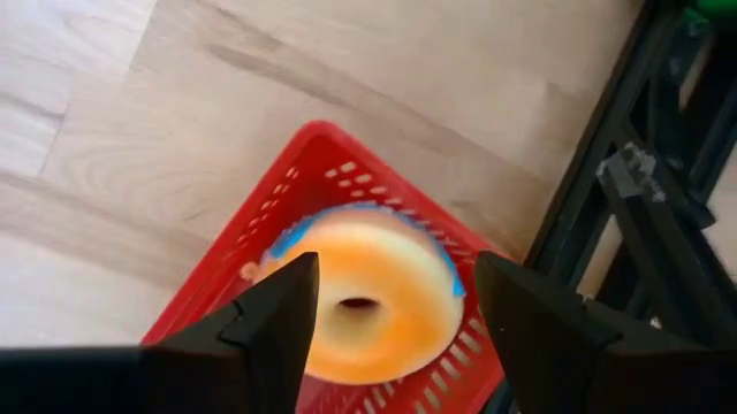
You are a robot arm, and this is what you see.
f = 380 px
Question: To look directly at the black frame rail @ (645, 196), should a person facing the camera head-on turn left or right?
Answer: left

Question: With col = int(2 * x / width), which index would the black frame rail @ (645, 196) get, column 1 or column 0?
Answer: column 1

